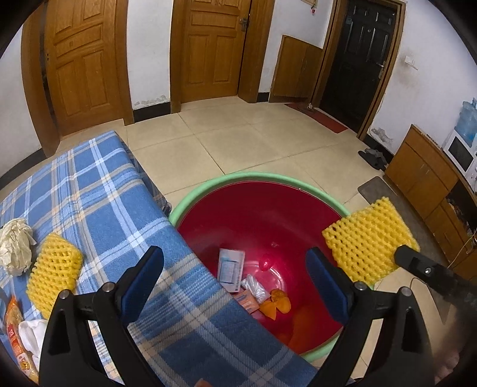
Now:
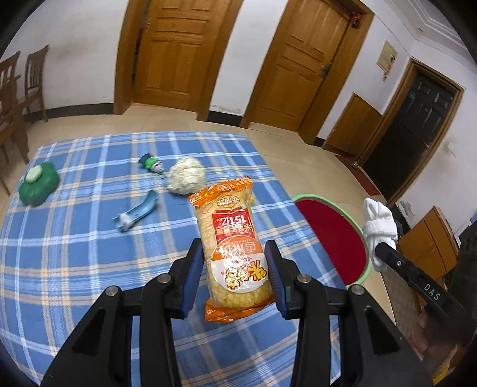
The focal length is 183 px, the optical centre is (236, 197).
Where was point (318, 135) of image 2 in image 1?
[259, 89]
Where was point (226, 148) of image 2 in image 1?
[76, 165]
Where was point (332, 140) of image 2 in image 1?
[277, 90]
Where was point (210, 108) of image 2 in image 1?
[133, 107]
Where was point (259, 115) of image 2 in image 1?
[188, 93]
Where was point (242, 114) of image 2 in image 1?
[168, 99]
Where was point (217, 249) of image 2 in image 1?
out of view
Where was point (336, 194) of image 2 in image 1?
[299, 144]
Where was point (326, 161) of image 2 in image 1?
[277, 113]
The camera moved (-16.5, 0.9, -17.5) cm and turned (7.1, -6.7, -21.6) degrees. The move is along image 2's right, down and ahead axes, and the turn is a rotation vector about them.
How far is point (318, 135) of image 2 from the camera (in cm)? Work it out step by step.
Match in image 1: (259, 89)
Lens distortion: too large to triangulate
Estimated depth ≈ 204.6 cm
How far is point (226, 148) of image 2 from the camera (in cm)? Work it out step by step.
Match in image 1: (76, 165)
Lens distortion: too large to triangulate
Estimated depth ≈ 40.5 cm
